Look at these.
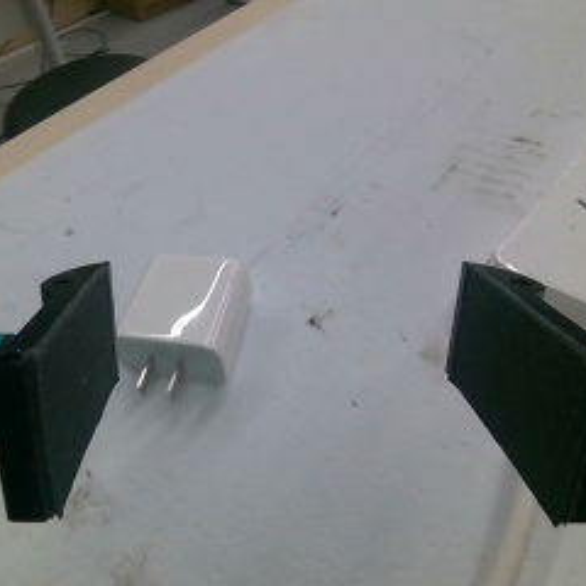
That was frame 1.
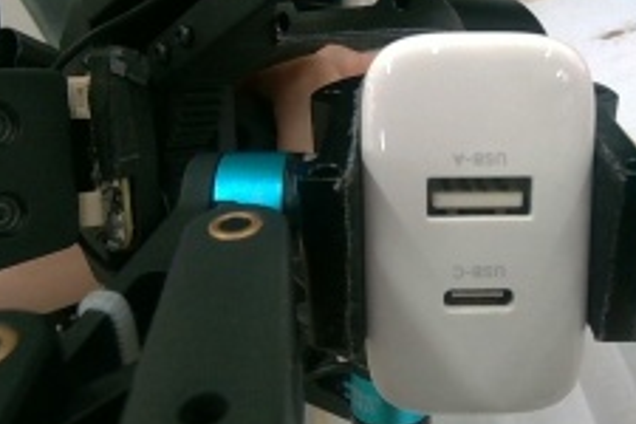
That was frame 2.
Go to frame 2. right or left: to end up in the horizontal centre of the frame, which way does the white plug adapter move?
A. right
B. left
B.
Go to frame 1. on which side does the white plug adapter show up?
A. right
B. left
B.
